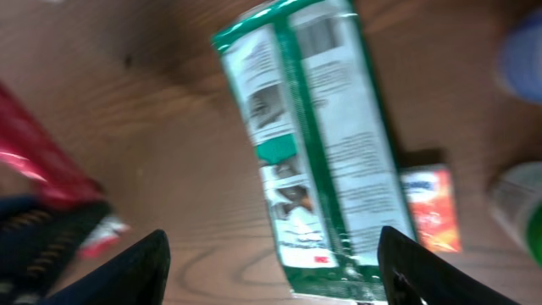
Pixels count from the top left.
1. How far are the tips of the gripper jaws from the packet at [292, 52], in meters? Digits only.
0.202
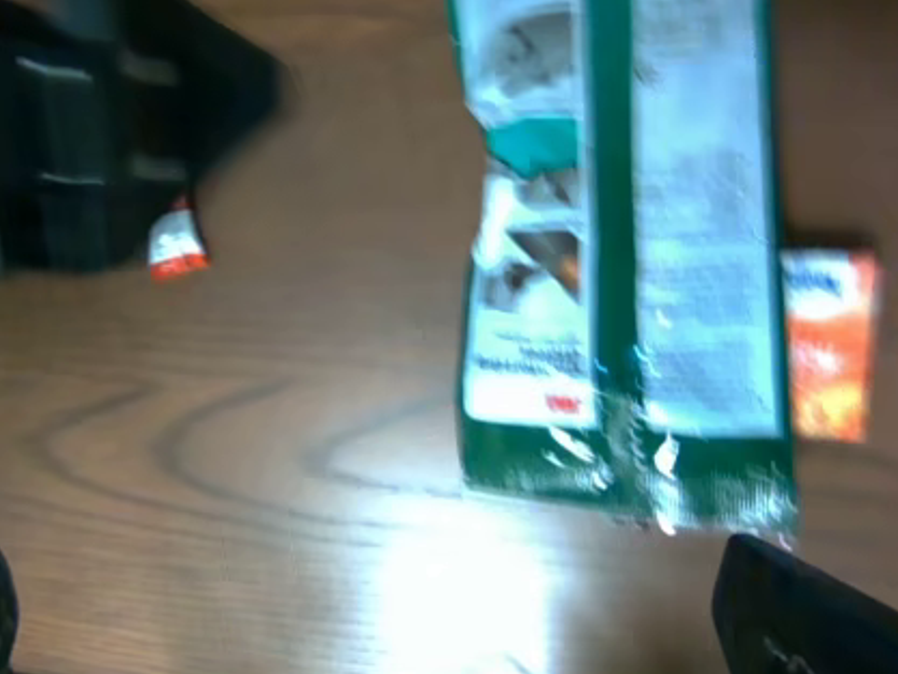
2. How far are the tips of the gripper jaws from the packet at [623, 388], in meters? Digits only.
0.230
